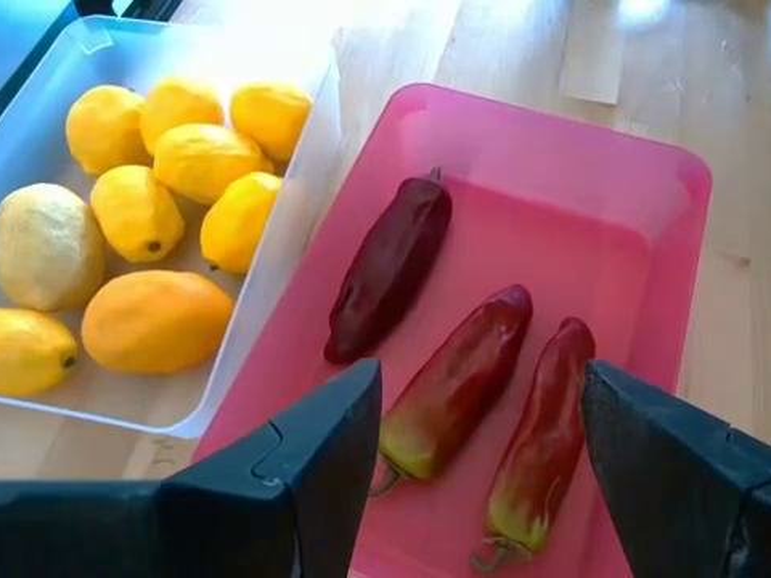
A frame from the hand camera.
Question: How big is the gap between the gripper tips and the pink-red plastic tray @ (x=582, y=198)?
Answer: 0.248 meters

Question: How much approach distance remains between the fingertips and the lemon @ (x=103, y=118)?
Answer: 0.258 meters

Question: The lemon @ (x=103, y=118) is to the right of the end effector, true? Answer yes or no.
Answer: no

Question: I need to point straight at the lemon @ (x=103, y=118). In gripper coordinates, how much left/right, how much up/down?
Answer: left: 0.227 meters; up: 0.049 meters

